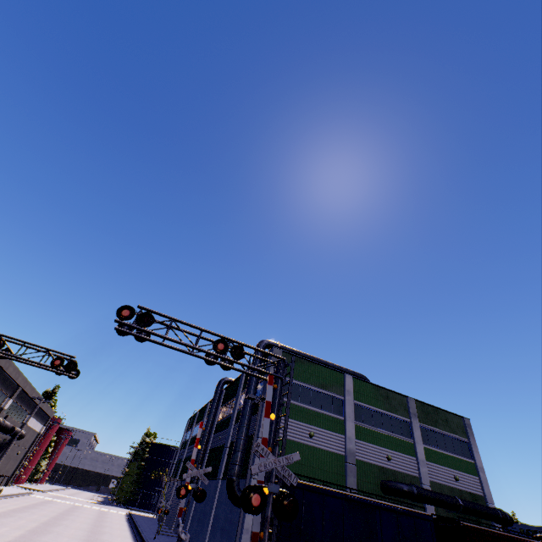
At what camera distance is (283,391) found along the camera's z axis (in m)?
13.2

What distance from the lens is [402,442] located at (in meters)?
25.8

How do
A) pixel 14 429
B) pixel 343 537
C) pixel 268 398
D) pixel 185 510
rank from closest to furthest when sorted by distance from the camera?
pixel 268 398, pixel 343 537, pixel 185 510, pixel 14 429

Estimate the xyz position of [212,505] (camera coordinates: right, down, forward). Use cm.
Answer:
(-504, 2035, 2355)

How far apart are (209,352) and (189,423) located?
5042 centimetres

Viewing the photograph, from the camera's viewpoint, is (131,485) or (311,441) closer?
(311,441)

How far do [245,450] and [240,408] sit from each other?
741 centimetres

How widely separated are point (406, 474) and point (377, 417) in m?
4.81

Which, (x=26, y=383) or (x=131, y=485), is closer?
(x=26, y=383)

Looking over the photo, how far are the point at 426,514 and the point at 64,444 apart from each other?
96.5 meters

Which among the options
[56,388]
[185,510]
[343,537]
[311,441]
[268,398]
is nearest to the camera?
[268,398]

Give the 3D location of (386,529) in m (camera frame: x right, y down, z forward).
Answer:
(6.87, 15.38, 16.11)

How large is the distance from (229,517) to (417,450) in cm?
1788

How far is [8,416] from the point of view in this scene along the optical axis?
34031 mm

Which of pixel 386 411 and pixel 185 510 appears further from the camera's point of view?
pixel 386 411

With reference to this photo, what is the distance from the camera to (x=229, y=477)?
63.5ft

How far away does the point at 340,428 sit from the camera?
24.0m

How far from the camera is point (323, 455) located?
22.1 metres

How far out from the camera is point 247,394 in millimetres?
23125

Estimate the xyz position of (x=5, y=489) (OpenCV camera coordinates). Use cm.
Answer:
(-3812, 3131, 3891)

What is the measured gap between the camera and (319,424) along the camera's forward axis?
23375 millimetres

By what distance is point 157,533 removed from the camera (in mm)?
27422

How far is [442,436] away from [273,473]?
2787 centimetres
